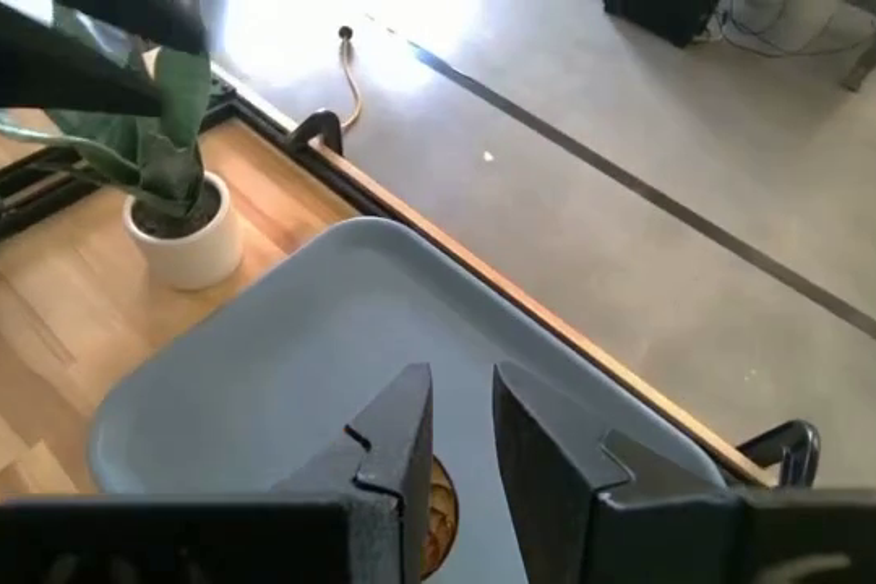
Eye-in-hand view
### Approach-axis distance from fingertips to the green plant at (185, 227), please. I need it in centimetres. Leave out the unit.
37.4

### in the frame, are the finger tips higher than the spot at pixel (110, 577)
yes

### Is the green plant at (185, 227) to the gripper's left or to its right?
left

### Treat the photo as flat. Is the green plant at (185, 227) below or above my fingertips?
above

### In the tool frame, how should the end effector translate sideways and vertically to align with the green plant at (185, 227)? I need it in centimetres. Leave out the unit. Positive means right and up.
-22.3, -5.6

